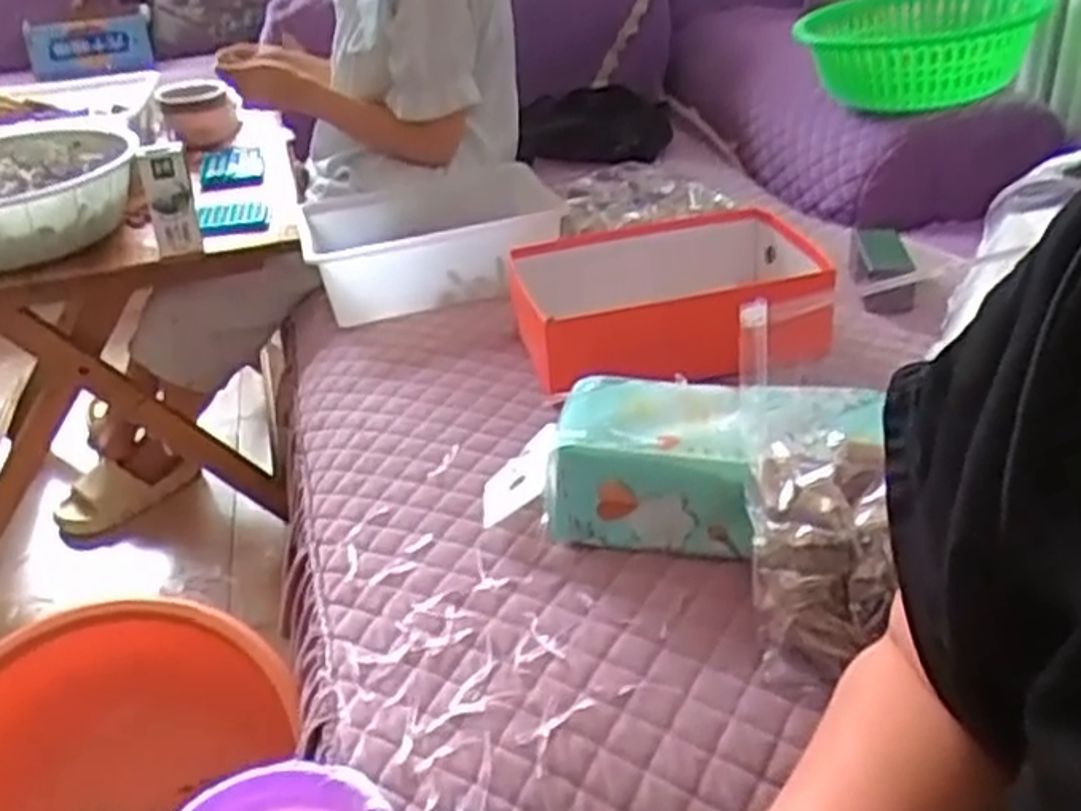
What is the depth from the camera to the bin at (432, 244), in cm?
133.7
